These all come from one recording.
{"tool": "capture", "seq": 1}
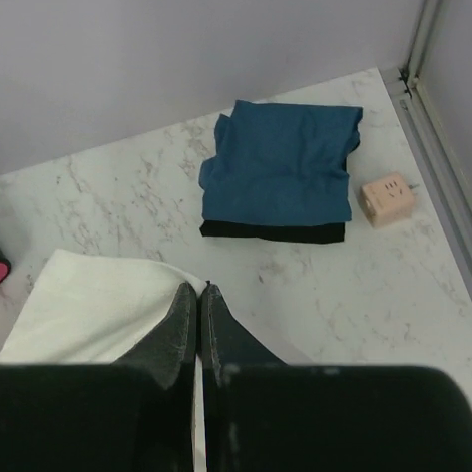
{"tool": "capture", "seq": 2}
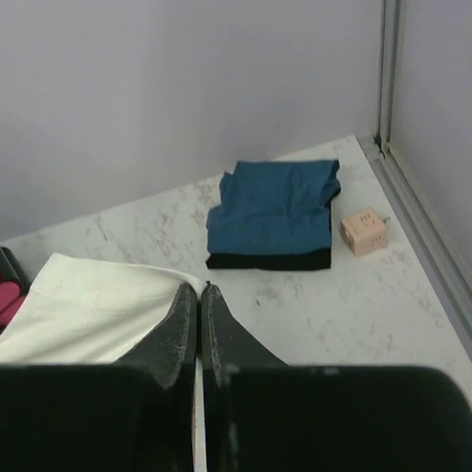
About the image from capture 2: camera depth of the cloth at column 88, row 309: 17.5 cm
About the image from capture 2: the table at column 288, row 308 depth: 67.3 cm
